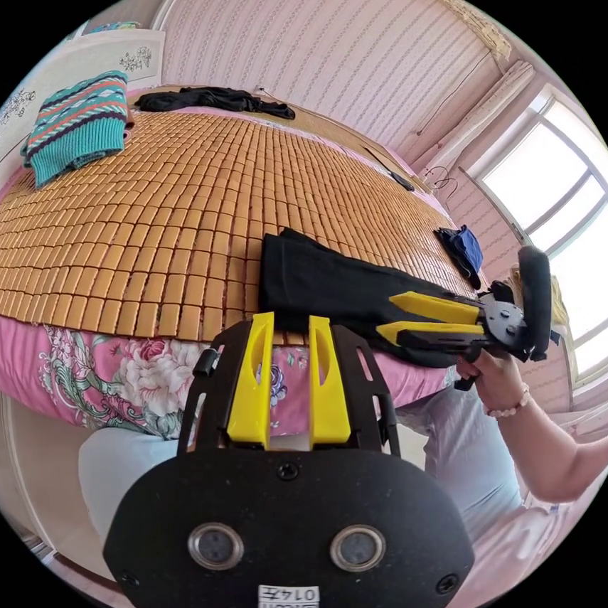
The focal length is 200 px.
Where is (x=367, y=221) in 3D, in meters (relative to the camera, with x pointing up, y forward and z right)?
(0.186, 0.419, 0.143)

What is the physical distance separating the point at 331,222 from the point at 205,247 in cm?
22.7

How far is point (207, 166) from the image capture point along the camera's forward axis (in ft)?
0.923

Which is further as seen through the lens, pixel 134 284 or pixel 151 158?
pixel 151 158

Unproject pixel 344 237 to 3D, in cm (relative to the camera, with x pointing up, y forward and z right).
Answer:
(11.5, 33.4, 7.1)

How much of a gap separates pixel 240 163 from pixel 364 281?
0.320 metres

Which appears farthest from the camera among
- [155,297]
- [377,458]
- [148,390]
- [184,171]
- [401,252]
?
[401,252]

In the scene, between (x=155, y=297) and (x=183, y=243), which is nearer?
(x=155, y=297)

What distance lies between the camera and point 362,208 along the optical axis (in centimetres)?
43.7

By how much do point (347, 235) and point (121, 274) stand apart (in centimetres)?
33.7

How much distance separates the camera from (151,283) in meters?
0.162

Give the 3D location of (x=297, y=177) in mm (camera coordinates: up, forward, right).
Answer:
(270, 380, -11)

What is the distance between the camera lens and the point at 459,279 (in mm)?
532

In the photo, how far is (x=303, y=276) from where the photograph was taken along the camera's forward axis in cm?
22.7

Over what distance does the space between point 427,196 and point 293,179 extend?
39.97 inches

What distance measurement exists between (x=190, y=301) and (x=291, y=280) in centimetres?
10.7

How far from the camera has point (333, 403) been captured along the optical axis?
69mm

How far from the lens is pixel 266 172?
1.122ft

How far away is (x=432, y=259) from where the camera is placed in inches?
19.17

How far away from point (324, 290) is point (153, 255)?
0.647ft

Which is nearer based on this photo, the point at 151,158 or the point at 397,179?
the point at 151,158

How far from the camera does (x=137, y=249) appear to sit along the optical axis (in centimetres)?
17.0

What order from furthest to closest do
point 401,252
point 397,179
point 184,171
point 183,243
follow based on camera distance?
point 397,179
point 401,252
point 184,171
point 183,243
